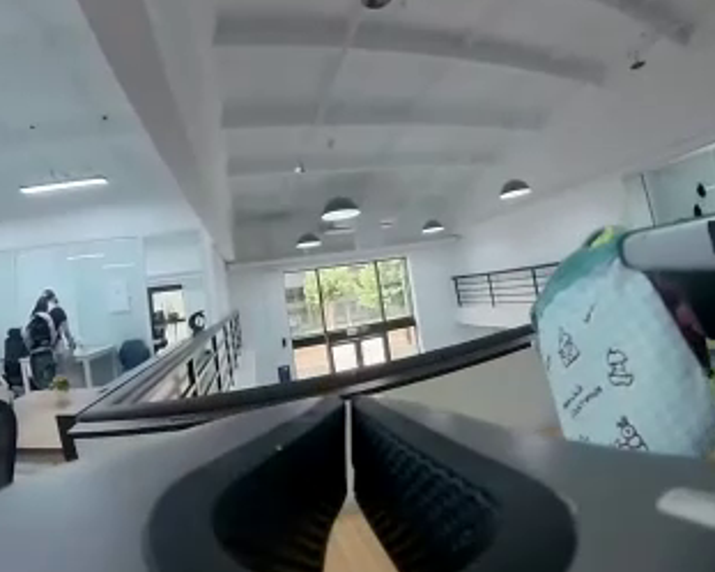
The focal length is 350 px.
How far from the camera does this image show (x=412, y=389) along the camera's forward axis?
2.613 ft

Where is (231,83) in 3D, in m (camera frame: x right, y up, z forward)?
(-1.509, 2.355, 3.505)

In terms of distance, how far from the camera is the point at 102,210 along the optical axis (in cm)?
455.7

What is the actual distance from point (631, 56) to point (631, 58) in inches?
1.38

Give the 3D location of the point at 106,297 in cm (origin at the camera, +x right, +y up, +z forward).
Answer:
(-369.6, -27.2, 451.3)

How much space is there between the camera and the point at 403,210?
705.7 cm

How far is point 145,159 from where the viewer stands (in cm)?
456.5

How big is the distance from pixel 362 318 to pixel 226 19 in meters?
5.75

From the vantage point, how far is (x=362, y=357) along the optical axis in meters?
7.21

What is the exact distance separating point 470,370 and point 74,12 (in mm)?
3771

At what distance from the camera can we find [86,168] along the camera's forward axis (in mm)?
4154

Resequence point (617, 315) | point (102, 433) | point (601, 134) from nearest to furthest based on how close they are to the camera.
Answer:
point (617, 315)
point (102, 433)
point (601, 134)

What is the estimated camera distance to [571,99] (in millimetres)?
5016

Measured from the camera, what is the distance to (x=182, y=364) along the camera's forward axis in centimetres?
179.8

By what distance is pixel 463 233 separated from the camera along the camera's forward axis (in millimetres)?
7214

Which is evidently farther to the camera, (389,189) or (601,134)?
(389,189)

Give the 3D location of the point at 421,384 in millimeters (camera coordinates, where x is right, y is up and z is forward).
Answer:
(149, -233, 804)

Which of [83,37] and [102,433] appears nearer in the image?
[102,433]

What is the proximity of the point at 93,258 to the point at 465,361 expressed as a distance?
5595 millimetres

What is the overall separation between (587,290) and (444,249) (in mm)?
7225

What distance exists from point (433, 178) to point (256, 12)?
507.1 centimetres

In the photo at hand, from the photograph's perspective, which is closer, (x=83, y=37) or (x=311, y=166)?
(x=83, y=37)

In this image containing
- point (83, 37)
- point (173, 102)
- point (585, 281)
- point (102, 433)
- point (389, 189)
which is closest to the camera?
point (585, 281)
